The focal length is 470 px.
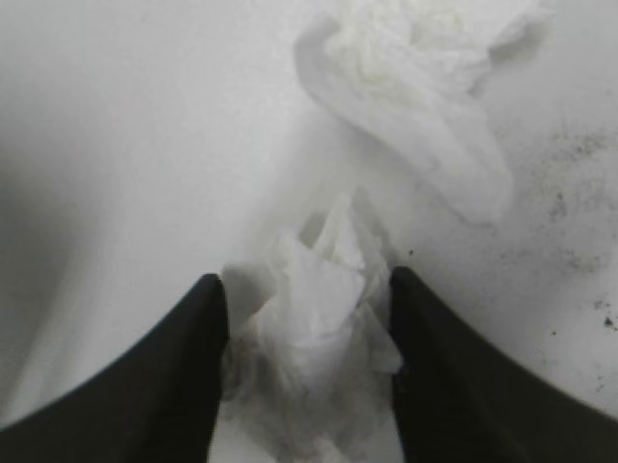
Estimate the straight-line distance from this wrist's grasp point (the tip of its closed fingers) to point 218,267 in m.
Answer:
0.03

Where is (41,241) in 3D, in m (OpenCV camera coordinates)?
(-0.073, 0.007, 0.129)

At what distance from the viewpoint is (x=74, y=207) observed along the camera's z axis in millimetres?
125

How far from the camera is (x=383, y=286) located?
0.11 meters

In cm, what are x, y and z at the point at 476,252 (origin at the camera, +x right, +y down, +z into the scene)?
(3.9, 0.9, 11.1)

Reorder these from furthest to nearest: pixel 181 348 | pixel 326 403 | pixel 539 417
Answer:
pixel 326 403 → pixel 181 348 → pixel 539 417

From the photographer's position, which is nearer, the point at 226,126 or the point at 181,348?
the point at 181,348

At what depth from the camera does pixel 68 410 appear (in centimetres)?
6.6

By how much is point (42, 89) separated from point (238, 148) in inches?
2.05

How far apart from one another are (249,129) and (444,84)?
0.04 m

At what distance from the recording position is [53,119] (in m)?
0.12

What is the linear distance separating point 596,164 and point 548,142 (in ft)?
0.04

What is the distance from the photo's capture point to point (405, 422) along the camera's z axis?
0.11 meters

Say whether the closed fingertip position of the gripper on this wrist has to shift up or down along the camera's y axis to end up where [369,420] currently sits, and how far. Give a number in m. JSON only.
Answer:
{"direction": "down", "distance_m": 0.022}

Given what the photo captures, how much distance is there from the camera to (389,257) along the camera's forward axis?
114mm

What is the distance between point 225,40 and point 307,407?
0.278 ft

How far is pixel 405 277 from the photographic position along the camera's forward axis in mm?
113

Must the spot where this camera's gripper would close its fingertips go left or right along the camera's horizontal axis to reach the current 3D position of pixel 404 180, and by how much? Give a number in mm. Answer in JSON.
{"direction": "right", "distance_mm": 23}

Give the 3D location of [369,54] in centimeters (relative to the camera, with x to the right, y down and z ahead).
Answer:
(1.3, -3.5, 10.3)

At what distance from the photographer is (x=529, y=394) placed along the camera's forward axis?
7.0 cm

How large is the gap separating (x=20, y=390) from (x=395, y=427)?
4.26 inches

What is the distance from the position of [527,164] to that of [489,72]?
2.2 centimetres

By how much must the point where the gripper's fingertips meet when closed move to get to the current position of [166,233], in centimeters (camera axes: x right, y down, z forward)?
(-3.6, -2.0, 0.1)

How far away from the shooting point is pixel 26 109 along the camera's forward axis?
121 millimetres

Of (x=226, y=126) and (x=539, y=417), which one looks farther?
(x=226, y=126)

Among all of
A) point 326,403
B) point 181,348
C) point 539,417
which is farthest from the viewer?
point 326,403

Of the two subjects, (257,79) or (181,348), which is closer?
(181,348)
